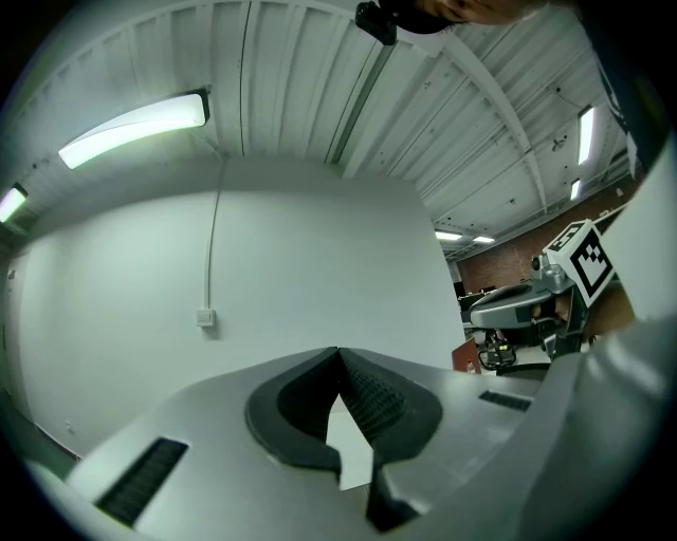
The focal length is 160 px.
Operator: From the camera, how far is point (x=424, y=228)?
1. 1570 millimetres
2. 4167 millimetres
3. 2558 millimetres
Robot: 1. 1570 millimetres
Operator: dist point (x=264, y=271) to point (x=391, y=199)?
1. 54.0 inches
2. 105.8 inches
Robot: 1. 54.0 inches
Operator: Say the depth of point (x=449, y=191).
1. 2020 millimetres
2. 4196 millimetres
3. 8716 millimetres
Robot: 1. 2020 millimetres
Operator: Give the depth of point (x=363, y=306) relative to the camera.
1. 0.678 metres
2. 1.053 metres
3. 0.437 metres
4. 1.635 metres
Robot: 2. 1.053 metres
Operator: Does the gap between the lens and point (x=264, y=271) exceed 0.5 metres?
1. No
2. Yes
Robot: 2. Yes
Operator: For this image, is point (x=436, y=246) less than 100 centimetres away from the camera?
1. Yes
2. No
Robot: 2. No
